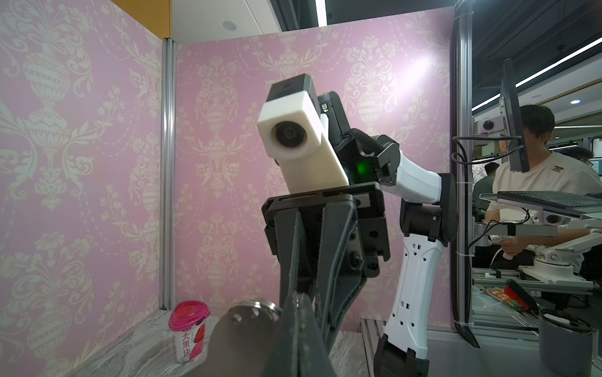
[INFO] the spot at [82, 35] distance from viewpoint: 549 mm
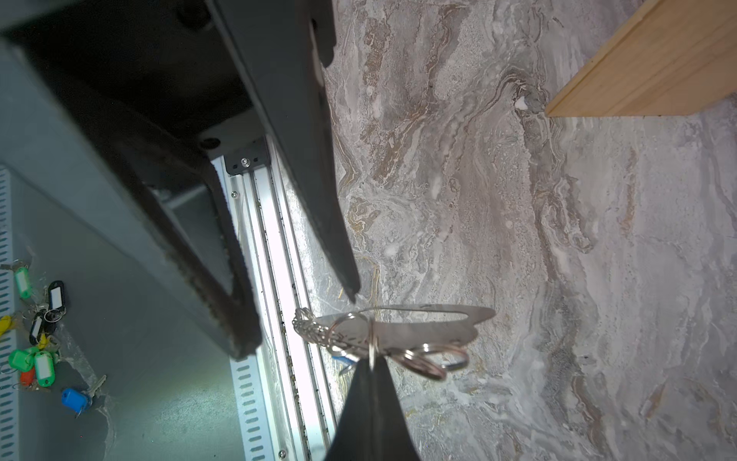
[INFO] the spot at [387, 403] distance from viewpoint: 71 mm
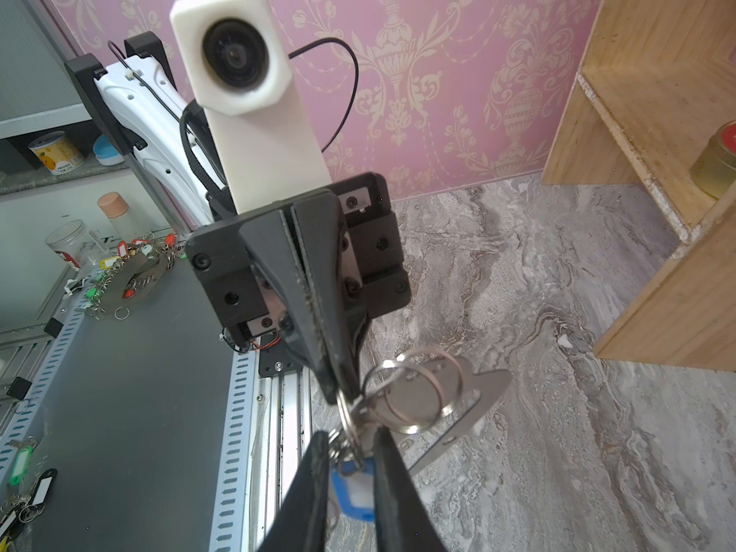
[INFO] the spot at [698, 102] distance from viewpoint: 446 mm
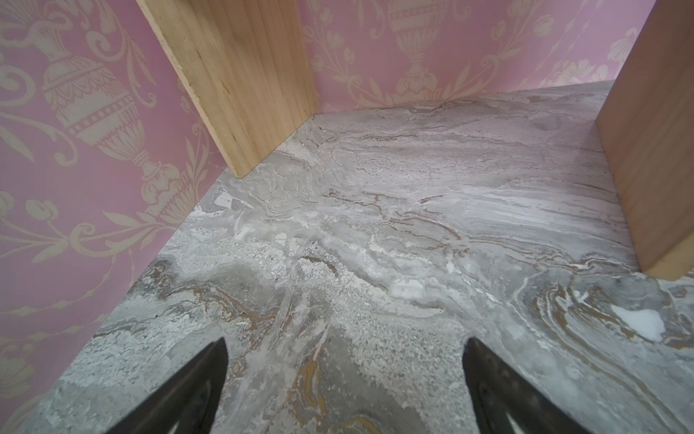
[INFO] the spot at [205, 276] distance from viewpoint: 220 mm
